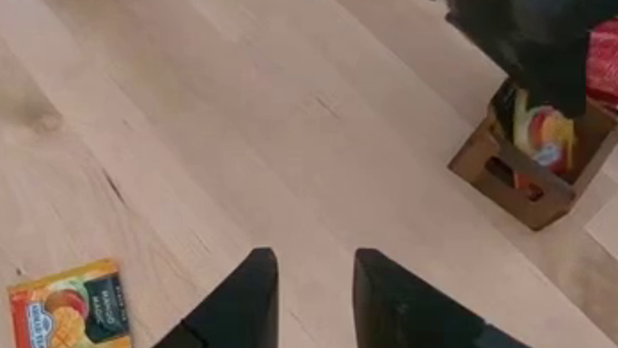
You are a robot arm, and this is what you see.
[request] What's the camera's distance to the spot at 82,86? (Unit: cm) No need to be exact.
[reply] 45
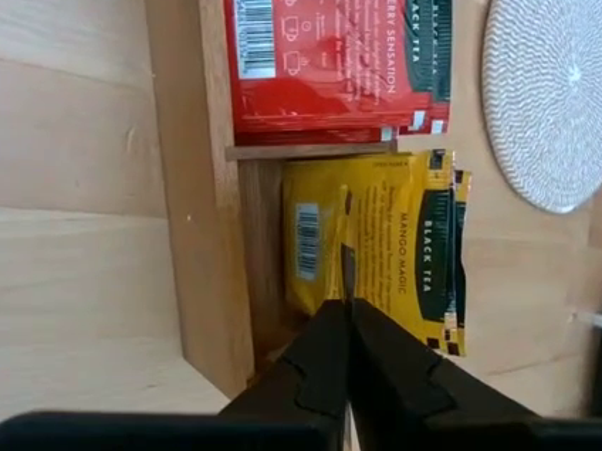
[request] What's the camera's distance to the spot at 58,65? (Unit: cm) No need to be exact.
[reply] 15
